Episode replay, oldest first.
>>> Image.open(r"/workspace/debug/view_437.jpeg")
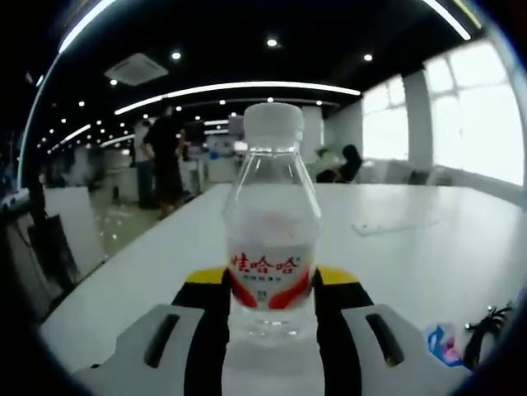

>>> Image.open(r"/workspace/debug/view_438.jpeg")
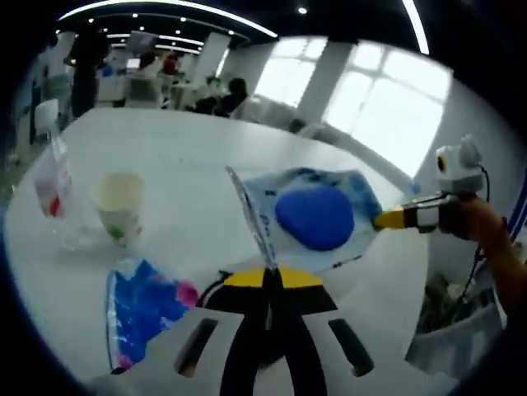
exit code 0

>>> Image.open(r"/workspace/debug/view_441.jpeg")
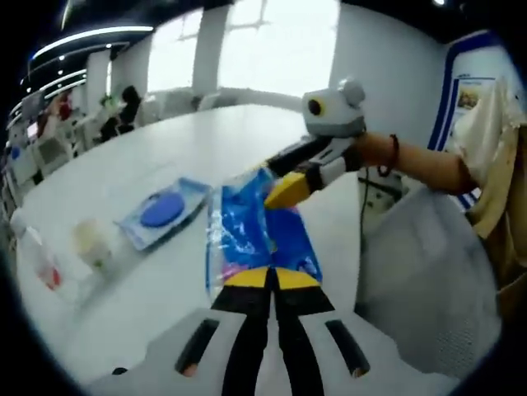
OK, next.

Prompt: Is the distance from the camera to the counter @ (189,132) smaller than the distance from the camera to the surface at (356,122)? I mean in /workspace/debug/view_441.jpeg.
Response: nope

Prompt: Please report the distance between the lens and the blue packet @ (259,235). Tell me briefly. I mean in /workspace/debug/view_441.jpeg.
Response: Depth: 15.1 centimeters.

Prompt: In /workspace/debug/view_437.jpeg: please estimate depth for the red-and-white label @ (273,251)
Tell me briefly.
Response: Depth: 7.7 centimeters.

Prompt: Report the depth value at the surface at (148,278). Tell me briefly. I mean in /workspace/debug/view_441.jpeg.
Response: I'd estimate 19.1 centimeters.

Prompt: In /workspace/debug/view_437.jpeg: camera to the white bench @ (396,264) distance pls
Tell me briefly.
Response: It's 19.7 centimeters away.

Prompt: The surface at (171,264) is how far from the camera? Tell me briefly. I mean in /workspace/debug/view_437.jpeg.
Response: Approximately 20.9 centimeters.

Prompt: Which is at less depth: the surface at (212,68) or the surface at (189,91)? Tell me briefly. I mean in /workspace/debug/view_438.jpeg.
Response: The nearer one is the surface at (189,91).

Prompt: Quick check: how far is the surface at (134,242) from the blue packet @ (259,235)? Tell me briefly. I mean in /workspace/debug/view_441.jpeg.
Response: Close to 22.7 centimeters.

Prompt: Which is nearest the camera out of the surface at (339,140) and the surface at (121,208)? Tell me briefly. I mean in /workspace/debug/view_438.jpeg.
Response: Looks like the surface at (121,208).

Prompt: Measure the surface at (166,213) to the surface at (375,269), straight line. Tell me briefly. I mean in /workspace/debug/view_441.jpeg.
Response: About 39.4 centimeters.

